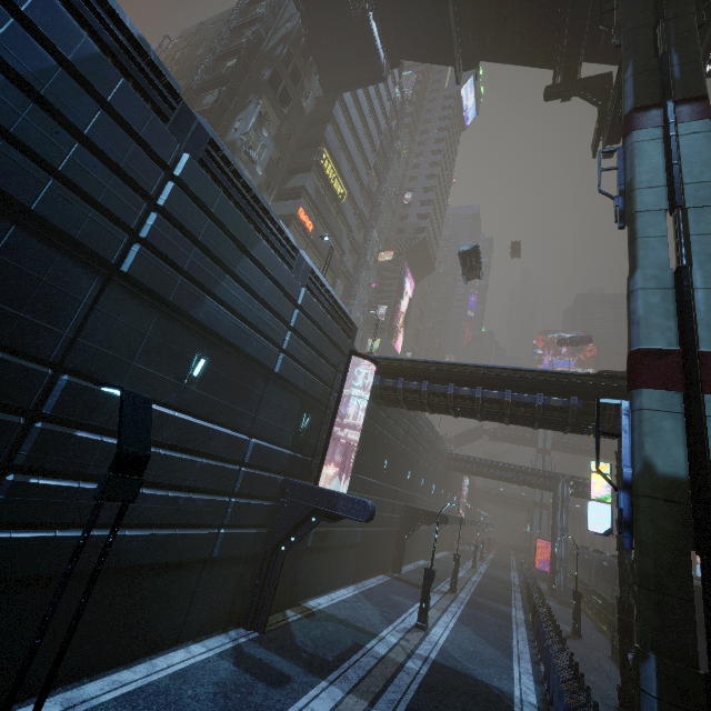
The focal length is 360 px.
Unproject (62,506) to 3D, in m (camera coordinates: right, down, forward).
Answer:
(-5.75, 2.96, 6.98)

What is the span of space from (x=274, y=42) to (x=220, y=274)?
29912mm

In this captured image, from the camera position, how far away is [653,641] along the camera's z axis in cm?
697

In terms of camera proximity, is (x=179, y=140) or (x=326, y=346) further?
(x=326, y=346)

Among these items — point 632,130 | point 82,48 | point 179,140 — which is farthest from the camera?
point 632,130

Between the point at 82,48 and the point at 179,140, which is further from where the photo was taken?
the point at 179,140

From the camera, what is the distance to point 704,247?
9531mm

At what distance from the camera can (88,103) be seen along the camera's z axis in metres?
6.86

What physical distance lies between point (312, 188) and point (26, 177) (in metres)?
27.2

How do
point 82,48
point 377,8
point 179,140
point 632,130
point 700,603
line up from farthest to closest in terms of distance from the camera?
point 377,8, point 700,603, point 632,130, point 179,140, point 82,48

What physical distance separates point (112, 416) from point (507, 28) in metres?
30.6

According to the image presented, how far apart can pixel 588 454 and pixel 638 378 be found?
2612 inches

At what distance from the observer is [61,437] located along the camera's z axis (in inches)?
271

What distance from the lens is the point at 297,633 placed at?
1269 centimetres

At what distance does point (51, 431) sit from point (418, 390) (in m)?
15.2

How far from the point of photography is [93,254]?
7195mm

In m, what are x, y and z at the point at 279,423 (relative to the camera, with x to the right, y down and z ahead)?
(-2.88, 2.58, 13.45)

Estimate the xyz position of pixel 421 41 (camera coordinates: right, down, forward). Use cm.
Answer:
(498, -2363, 2677)

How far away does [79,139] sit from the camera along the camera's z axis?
6.89 meters

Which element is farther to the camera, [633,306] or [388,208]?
[388,208]

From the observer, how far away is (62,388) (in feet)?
22.4

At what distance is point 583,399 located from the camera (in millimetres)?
15930

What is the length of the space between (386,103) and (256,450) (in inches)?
1842
